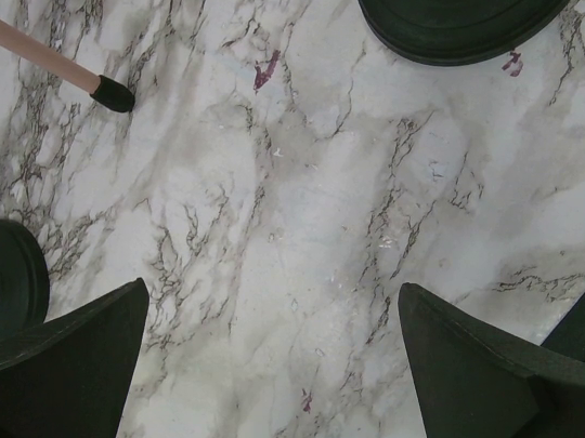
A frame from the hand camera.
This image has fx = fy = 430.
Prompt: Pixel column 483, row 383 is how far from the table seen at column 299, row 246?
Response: 17.5 centimeters

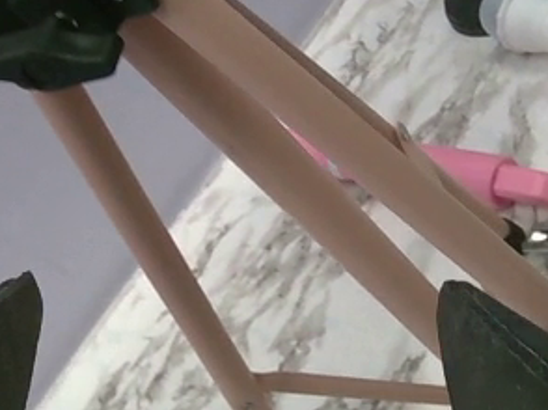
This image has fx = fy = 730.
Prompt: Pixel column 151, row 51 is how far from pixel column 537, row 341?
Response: 12.6 centimeters

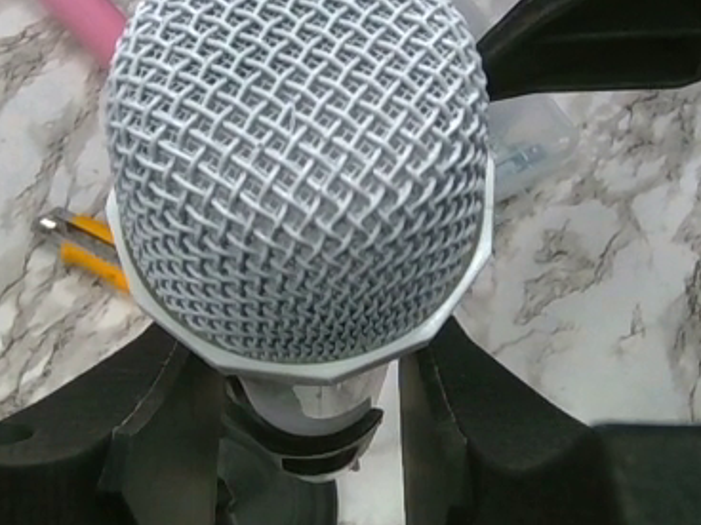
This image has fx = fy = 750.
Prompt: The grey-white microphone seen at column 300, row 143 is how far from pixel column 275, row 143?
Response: 0.3 centimeters

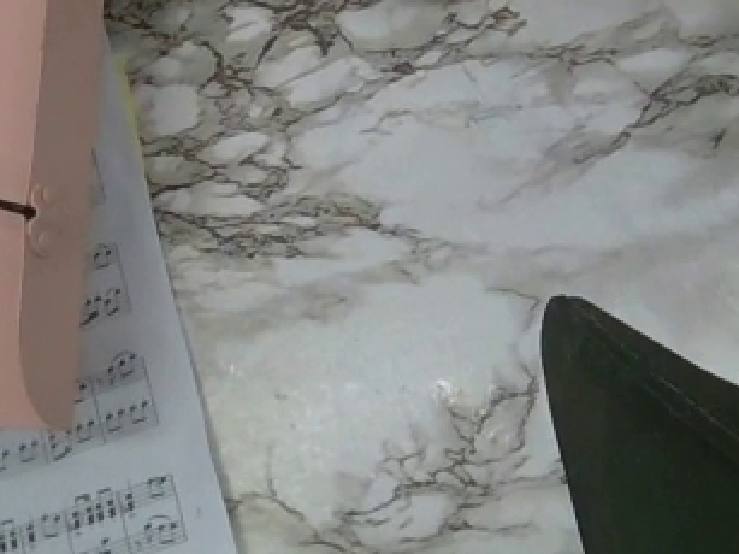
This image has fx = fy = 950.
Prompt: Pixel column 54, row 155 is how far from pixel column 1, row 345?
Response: 6.3 centimeters

